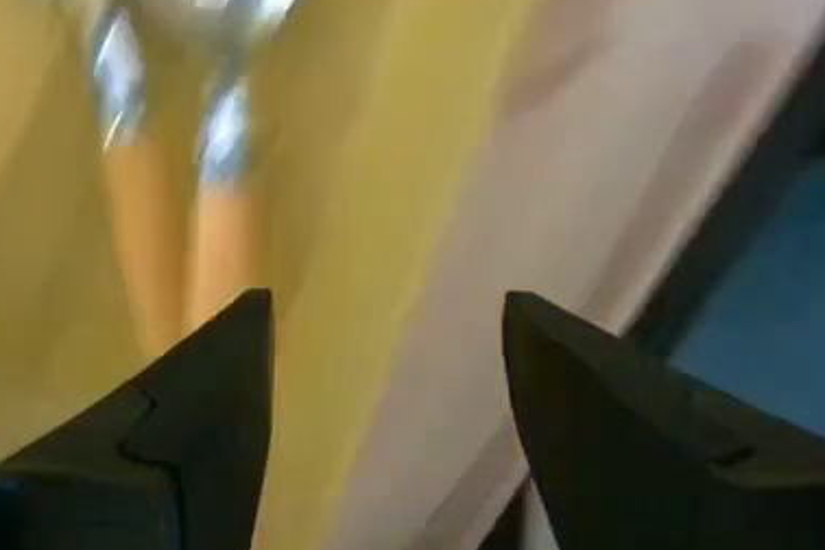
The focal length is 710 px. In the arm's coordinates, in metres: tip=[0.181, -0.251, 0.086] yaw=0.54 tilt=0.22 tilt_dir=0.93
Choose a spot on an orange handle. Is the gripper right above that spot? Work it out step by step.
Orange handle: pixel (138, 199)
Going straight down, the gripper lands at: (296, 180)
Gap right in the picture ≈ -0.042 m
Gap up in the picture ≈ 0.000 m
Picture right, in the arm's axes = (cos(yaw), sin(yaw)) = (cos(0.54), sin(0.54)) = (0.858, 0.514)
Picture up, in the arm's axes = (-sin(yaw), cos(yaw)) = (-0.514, 0.858)
Move = gap right × picture right + gap up × picture up = -0.042 × (0.858, 0.514) + 0.000 × (-0.514, 0.858) = (-0.036, -0.022) m
Goal = tip + move = (0.181, -0.251) + (-0.036, -0.022) = (0.145, -0.273) m
Distance to move = √((-0.036)² + (-0.022)²) = 0.042 m
Lined up (within 0.02 m)? 0.042 ≥ 0.02, so no
